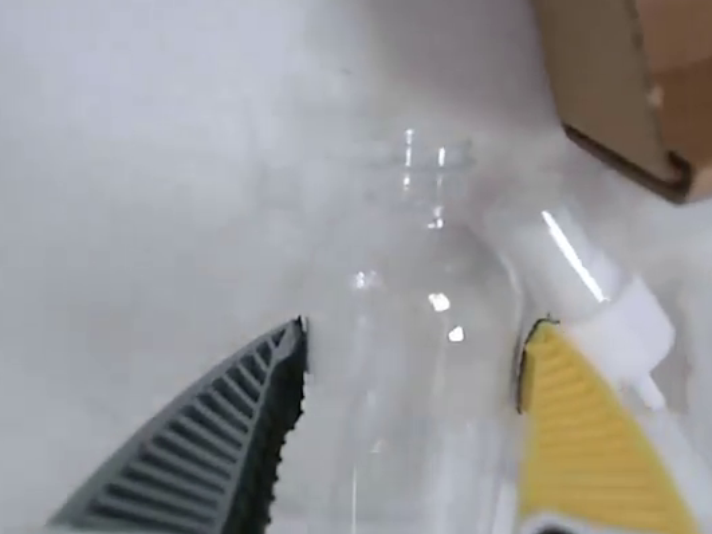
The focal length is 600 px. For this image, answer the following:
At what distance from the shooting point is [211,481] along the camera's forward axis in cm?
8.7

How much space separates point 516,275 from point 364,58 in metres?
0.06

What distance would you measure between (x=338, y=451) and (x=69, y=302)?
0.08 meters

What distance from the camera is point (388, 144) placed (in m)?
0.13

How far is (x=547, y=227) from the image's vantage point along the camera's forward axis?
0.418 ft

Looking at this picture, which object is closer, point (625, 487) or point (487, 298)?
point (625, 487)

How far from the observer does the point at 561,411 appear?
0.332ft

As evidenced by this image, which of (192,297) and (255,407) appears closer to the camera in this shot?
(255,407)

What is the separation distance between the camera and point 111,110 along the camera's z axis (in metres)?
0.13

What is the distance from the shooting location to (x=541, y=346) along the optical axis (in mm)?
118

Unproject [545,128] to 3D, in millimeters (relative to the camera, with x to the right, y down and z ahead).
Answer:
(39, -29, 126)

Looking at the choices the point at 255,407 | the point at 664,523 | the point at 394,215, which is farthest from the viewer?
the point at 394,215

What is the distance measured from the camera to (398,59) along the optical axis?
0.401 ft

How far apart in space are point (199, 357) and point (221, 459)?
6.3cm

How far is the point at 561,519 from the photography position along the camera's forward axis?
0.08 m

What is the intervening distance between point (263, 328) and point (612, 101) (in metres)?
0.09

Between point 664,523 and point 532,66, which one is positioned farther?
point 532,66

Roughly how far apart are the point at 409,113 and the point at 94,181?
0.236 feet

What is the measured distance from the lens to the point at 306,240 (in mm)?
138

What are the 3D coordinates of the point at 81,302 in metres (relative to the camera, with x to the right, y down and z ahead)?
(-0.067, 0.009, 0.147)

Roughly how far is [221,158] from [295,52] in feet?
0.09

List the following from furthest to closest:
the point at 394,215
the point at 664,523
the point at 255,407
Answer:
the point at 394,215 → the point at 255,407 → the point at 664,523

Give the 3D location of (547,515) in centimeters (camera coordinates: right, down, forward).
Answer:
(2.5, 3.2, 7.9)
